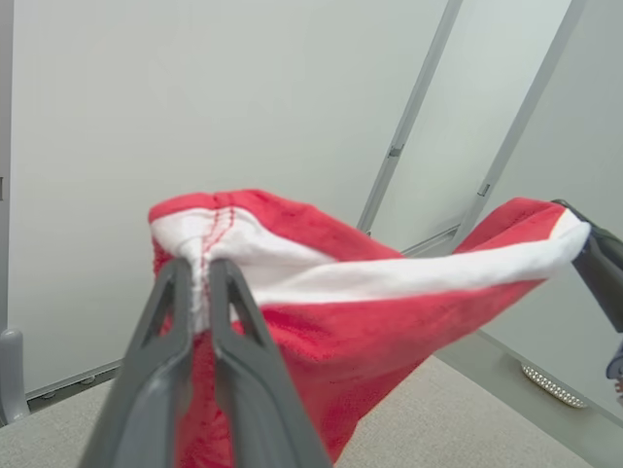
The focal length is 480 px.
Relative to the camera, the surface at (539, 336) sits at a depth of 44.2 inches.
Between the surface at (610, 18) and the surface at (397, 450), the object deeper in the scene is the surface at (610, 18).
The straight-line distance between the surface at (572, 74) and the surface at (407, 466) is 33.2 inches.
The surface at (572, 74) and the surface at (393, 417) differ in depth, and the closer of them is the surface at (393, 417).
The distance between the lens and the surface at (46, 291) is 24.1 inches.
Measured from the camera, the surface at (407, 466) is 21.5 inches away.
